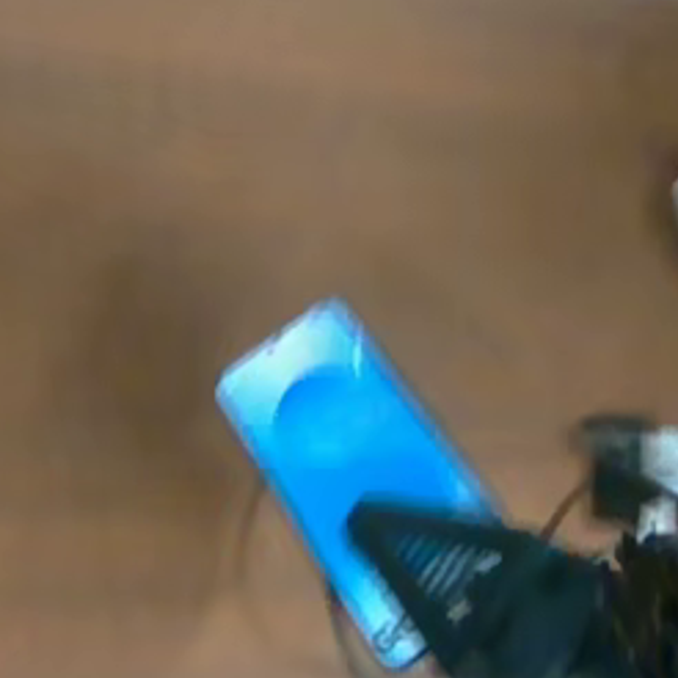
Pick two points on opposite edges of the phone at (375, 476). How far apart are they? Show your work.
True span ~ 7.5 cm
Edge pixels: (296, 527), (440, 435)
Apparent span = sqrt((440 - 296)**2 + (527 - 435)**2) = 171 px
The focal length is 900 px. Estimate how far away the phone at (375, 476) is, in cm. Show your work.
Distance from the camera = focal length * true span / apparent span = 900 * 7.5 / 171 = 39.5 cm
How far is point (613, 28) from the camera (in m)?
0.727
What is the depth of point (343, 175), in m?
0.586
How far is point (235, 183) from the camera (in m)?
0.558
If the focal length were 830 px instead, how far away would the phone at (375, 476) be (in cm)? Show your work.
Distance from the camera = focal length * true span / apparent span = 830 * 7.5 / 171 = 36.4 cm
